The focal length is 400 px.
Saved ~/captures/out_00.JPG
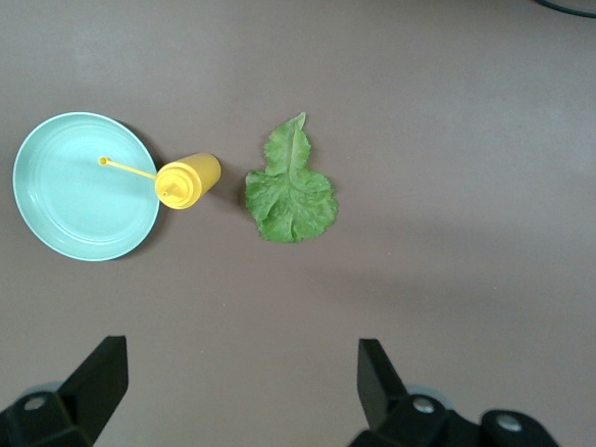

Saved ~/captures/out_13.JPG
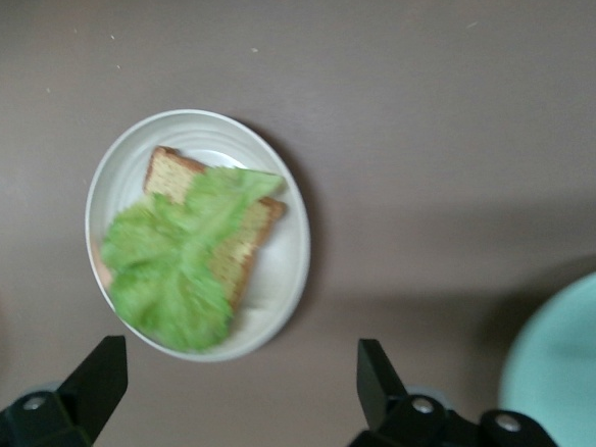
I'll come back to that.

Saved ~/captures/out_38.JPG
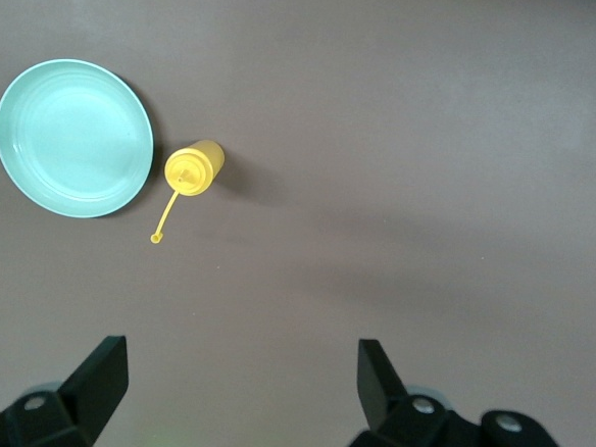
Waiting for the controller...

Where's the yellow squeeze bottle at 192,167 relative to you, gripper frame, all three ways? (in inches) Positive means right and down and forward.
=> (-2.5, -2.7, 9.1)
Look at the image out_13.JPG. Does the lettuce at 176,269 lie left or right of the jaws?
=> left
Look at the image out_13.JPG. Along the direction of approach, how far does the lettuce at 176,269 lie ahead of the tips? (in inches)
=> 5.7
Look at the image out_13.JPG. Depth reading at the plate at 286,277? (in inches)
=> 12.1
